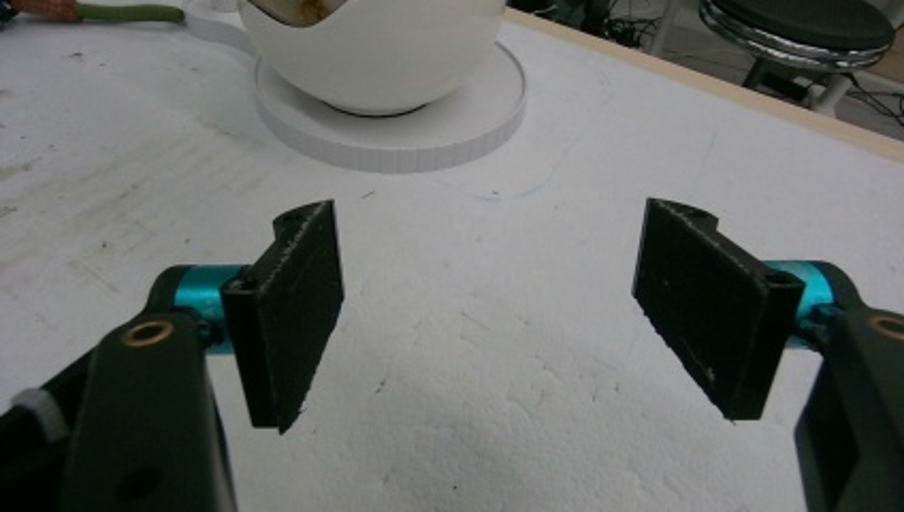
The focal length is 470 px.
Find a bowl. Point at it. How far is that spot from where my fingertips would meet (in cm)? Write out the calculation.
Where the fingertips would meet: pixel (488, 282), depth ≈ 11.2 cm
Bowl: pixel (391, 52), depth ≈ 20.0 cm
Ahead = object depth − fingertip depth = 20.0 − 11.2 = 8.8 cm
Right of the fingertips ≈ -3.5 cm
Down from the fingertips ≈ -9.4 cm
Total distance = √(ahead² + right² + down²) = √(8.8² + (-3.5)² + (-9.4)²) = 13.3 cm
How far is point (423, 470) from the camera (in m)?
0.15
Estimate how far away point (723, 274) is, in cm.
8.3
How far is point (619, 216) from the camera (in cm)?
23.6
